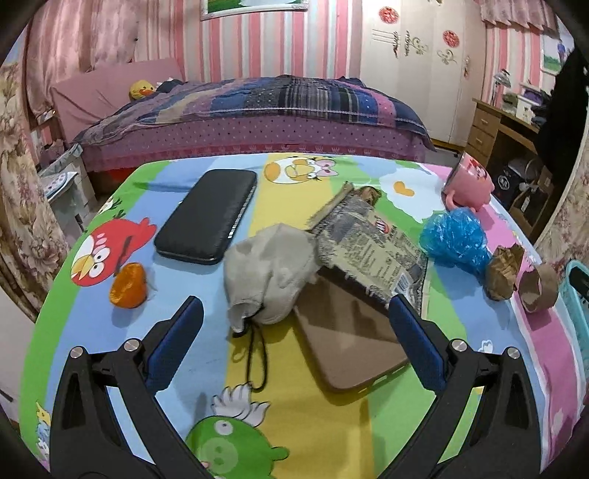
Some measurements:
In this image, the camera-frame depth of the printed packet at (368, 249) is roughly 6.9 in.
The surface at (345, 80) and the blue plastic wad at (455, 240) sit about 99.9 in from each other.
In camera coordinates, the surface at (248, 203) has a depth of 10.8 in.
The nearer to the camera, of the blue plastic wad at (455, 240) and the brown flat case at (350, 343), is the brown flat case.
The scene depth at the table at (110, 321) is 5.7 in.
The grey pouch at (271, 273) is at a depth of 6.6 in.
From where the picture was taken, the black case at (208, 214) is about 9.3 in away.
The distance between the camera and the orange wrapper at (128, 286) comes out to 6.0 in.
